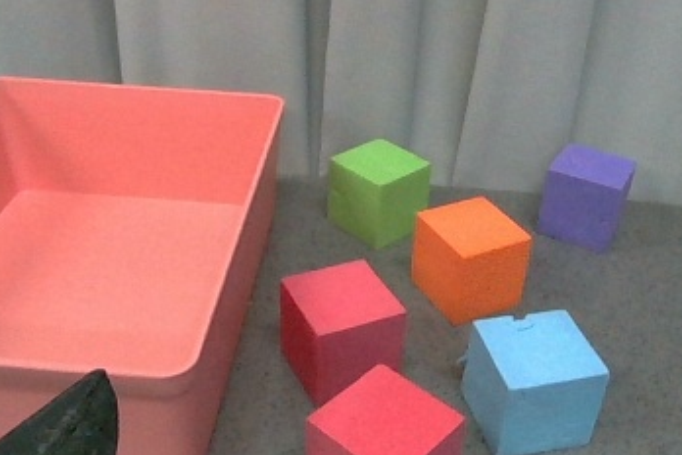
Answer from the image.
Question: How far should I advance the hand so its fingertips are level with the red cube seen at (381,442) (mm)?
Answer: The forward offset of the red cube seen at (381,442) from the gripper's fingertips along the gripper's pointing direction is 211 mm.

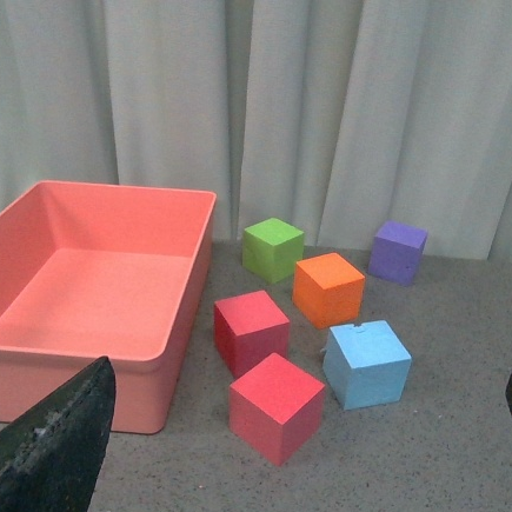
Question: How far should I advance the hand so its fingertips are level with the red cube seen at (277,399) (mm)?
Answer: The forward offset of the red cube seen at (277,399) from the gripper's fingertips along the gripper's pointing direction is 212 mm.

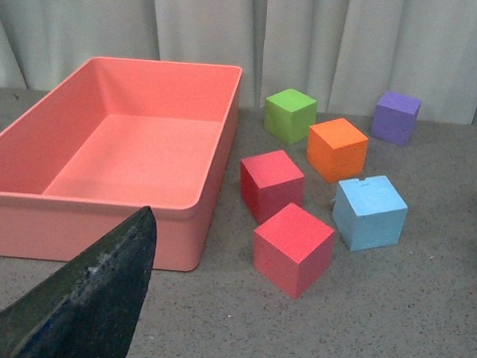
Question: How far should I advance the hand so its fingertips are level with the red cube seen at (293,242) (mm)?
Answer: The forward offset of the red cube seen at (293,242) from the gripper's fingertips along the gripper's pointing direction is 211 mm.

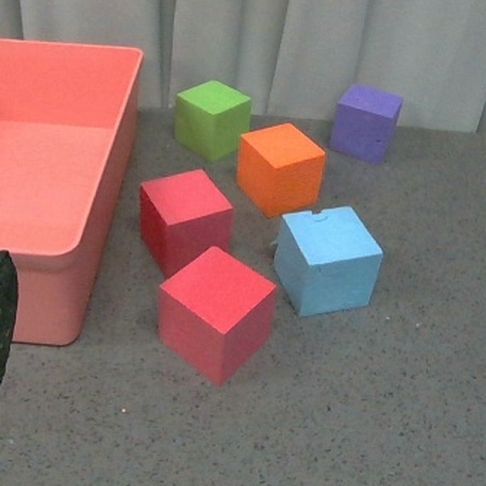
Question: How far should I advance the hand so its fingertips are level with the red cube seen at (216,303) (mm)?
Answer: The forward offset of the red cube seen at (216,303) from the gripper's fingertips along the gripper's pointing direction is 213 mm.

